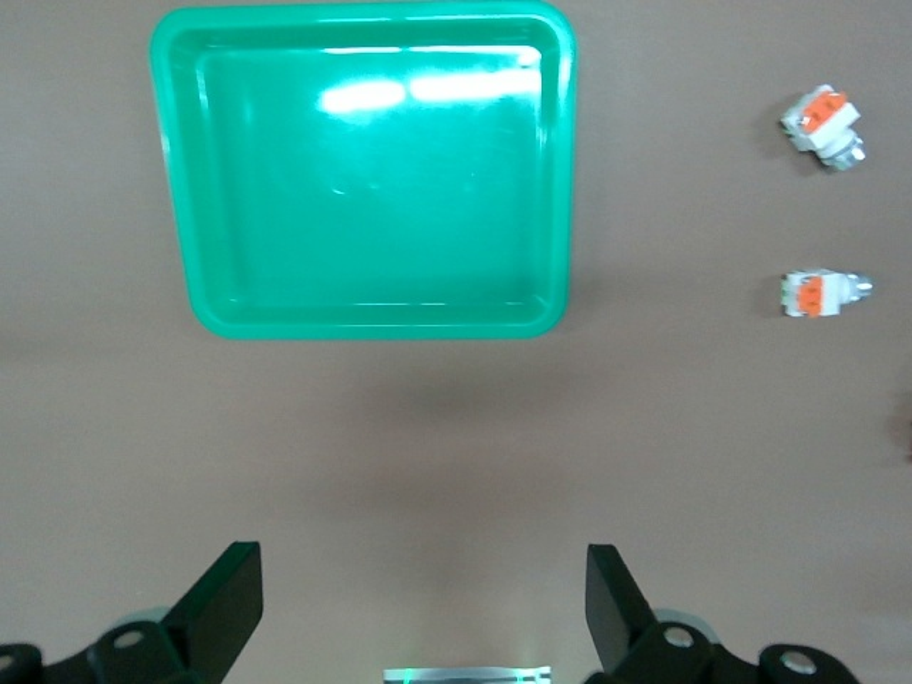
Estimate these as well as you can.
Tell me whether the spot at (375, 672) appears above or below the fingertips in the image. Below
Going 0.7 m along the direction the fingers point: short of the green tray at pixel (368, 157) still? No
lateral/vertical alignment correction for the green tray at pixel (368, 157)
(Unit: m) 0.069 m left, then 0.198 m up
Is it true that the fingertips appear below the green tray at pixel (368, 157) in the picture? Yes
